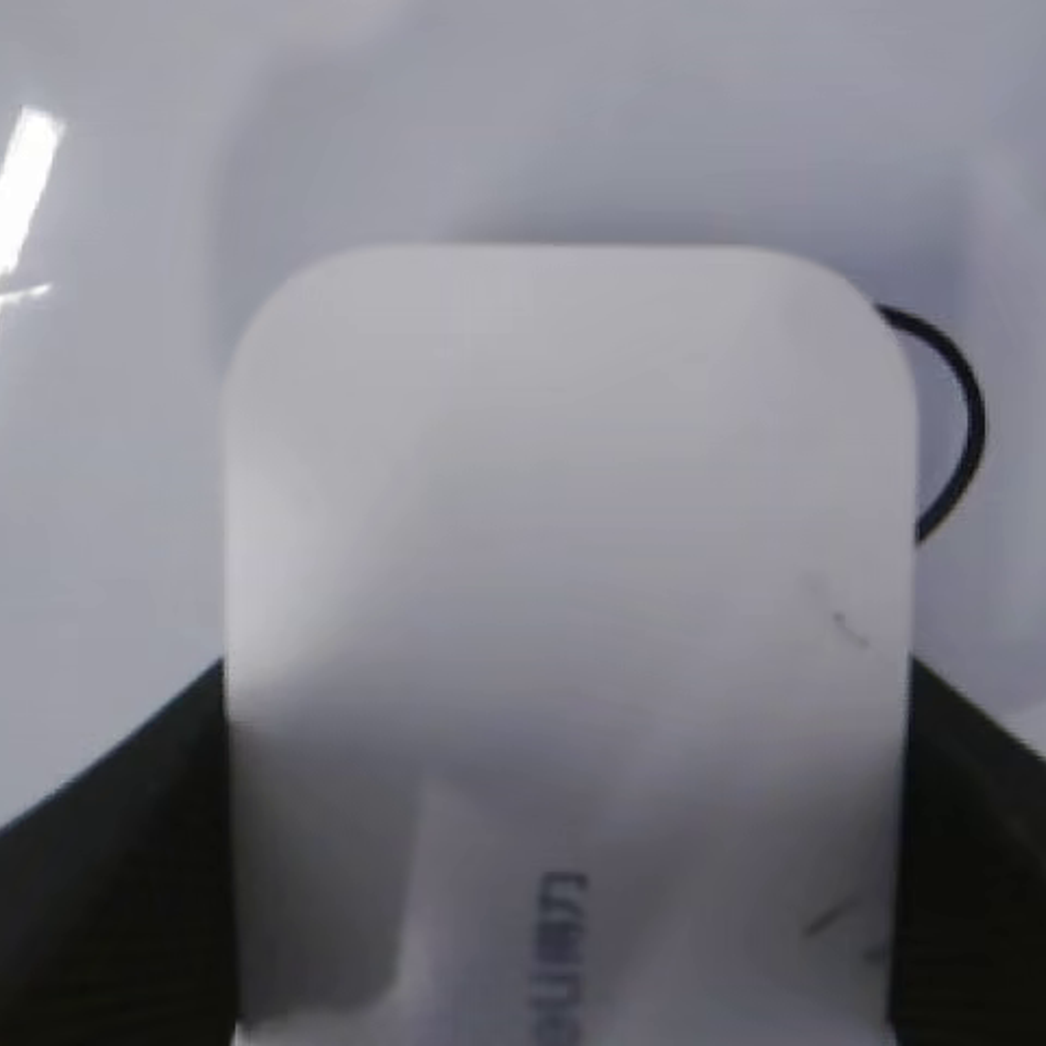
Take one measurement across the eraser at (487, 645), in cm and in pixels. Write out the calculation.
Actual span: about 6.2 cm
Endpoints: (227, 645), (909, 645)
Span in the image = 909 - 227 = 682 px
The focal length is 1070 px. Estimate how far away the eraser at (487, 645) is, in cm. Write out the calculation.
Distance from the camera = focal length * actual span / span in the image = 1070 * 6.2 / 682 = 9.7 cm
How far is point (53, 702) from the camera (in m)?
0.14
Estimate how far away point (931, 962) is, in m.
0.09
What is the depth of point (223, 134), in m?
0.12
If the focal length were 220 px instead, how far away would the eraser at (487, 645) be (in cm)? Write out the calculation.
Distance from the camera = focal length * actual span / span in the image = 220 * 6.2 / 682 = 2.0 cm
